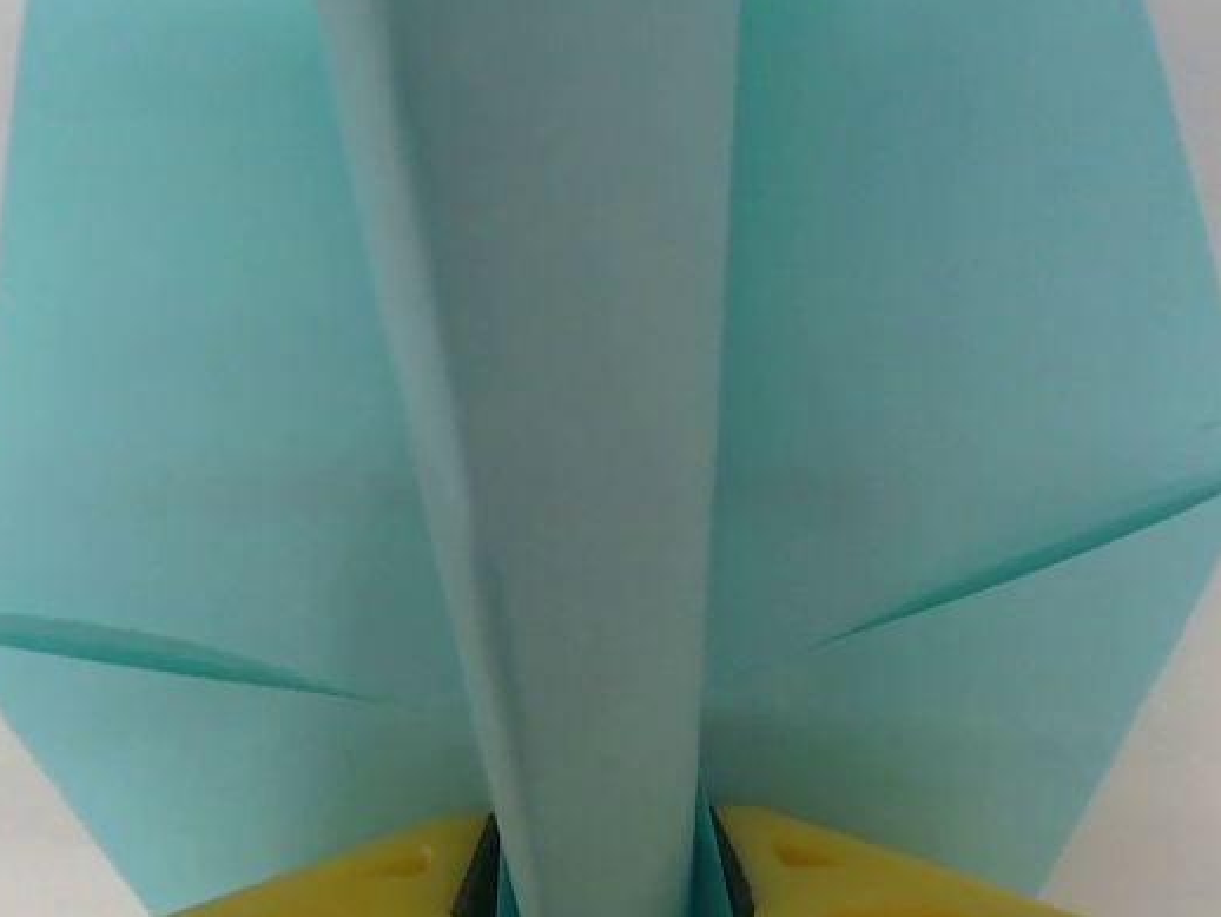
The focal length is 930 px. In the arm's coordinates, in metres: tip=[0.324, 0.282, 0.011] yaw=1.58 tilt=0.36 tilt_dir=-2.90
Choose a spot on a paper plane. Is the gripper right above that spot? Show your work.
Paper plane: at (583, 411)
Spot straight below the gripper: (602, 858)
Gap right in the image ≈ -0.001 m
Gap up in the image ≈ 0.044 m
Image right, in the arm's axes = (cos(yaw), sin(yaw)) = (cos(1.58), sin(1.58)) = (-0.009, 1.000)
Image up, in the arm's axes = (-sin(yaw), cos(yaw)) = (-1.000, -0.009)
Move = gap right × image right + gap up × image up = -0.001 × (-0.009, 1.000) + 0.044 × (-1.000, -0.009) = (-0.044, -0.001) m
New position = tip + move = (0.324, 0.282) + (-0.044, -0.001) = (0.280, 0.281) m
Distance to move = √((-0.044)² + (-0.001)²) = 0.044 m
Lined up (within 0.02 m)? 0.044 ≥ 0.02, so no
